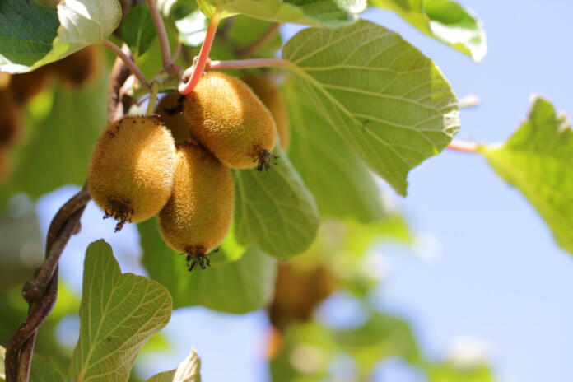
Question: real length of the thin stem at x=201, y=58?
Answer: 0.050 meters

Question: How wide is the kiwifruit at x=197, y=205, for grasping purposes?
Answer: 0.036 meters

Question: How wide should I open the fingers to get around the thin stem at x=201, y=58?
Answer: 0.005 meters

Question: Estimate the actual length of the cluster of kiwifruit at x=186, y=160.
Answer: 0.118 meters

